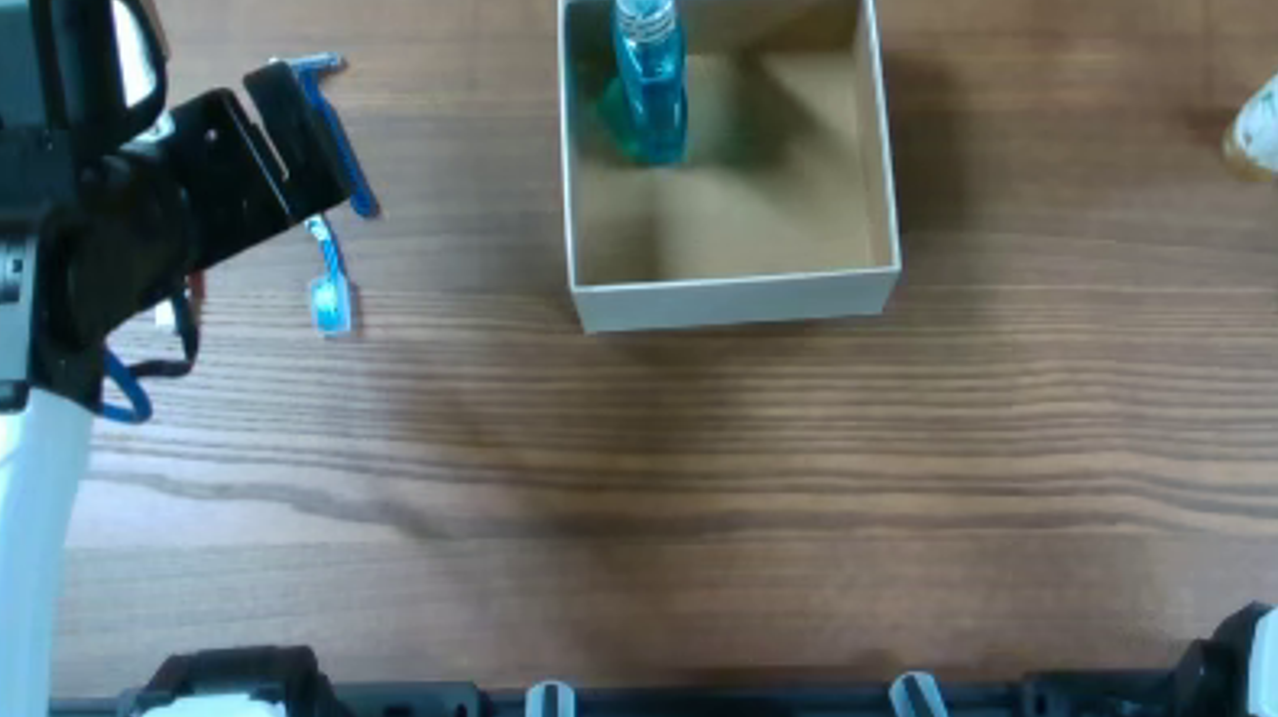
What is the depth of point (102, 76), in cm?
52.4
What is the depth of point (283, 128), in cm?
63.5
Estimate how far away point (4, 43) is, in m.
0.49
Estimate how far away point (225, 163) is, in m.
0.62
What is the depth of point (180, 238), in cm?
58.0
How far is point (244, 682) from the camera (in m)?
0.68
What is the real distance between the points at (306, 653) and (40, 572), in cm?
28.8
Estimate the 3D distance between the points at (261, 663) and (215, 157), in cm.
24.9
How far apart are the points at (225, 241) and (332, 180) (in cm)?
5.1
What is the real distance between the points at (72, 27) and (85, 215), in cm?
7.3
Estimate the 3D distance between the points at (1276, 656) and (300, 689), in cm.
44.8
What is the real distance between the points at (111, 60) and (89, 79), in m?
0.01
